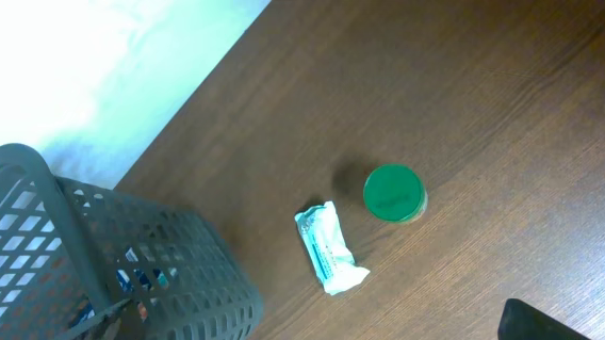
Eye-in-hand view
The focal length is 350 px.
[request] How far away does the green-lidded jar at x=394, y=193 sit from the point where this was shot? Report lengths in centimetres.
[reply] about 38.9 cm
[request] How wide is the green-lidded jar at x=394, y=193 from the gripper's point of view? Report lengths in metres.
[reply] about 0.070 m
